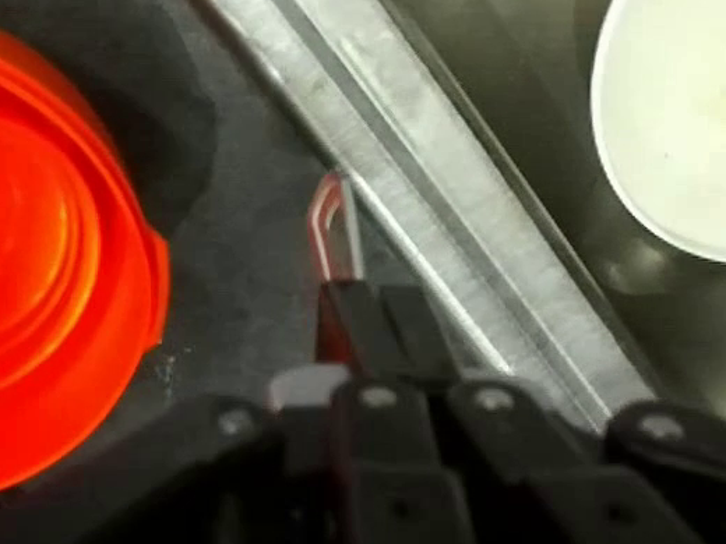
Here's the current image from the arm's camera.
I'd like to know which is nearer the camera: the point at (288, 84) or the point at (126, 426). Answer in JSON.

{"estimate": "point at (288, 84)"}

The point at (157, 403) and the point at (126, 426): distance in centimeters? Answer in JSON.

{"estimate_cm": 1.6}

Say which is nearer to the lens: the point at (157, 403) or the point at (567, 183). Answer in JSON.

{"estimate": "point at (157, 403)"}

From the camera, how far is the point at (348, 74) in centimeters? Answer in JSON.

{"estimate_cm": 31.9}

